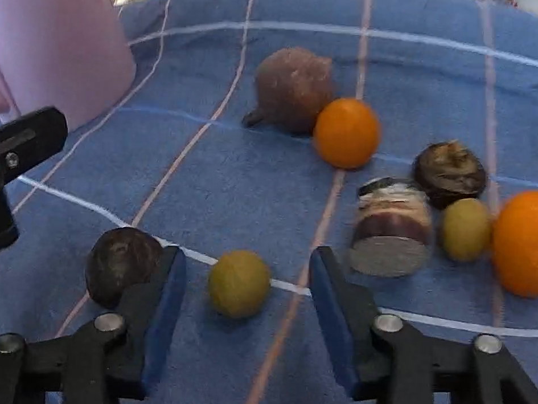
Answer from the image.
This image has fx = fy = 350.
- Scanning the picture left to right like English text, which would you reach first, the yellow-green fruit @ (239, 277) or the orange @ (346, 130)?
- The yellow-green fruit
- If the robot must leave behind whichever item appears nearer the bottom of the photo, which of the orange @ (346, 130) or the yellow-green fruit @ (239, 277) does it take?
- The orange
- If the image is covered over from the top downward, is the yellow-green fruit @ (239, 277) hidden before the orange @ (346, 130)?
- No
